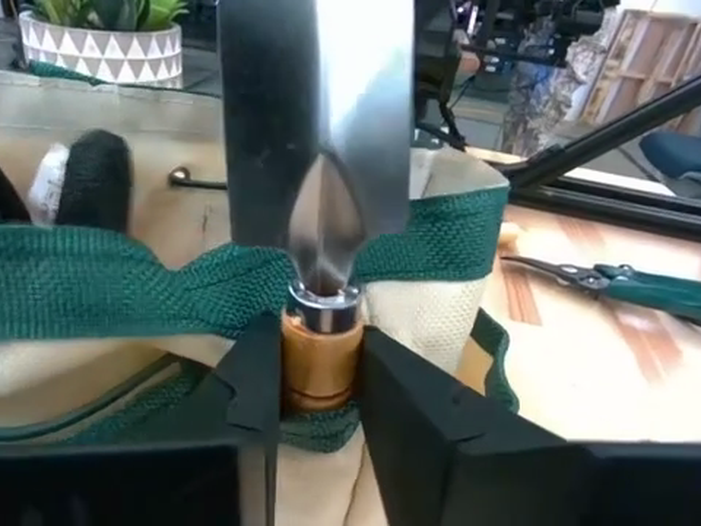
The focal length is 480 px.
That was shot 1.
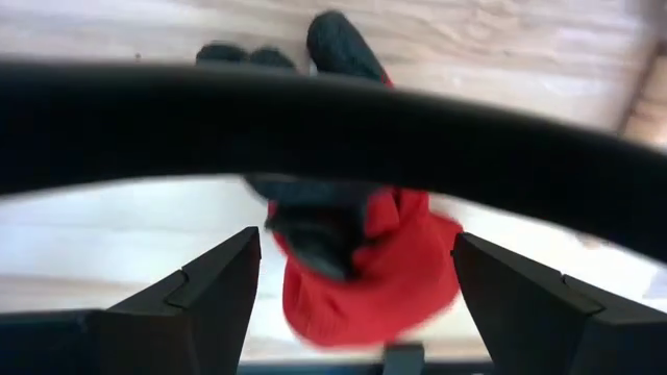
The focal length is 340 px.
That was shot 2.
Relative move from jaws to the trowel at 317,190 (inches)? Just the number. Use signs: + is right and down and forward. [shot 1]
-0.2, -1.6, -0.9
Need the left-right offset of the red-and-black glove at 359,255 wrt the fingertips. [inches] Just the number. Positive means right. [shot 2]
-0.1
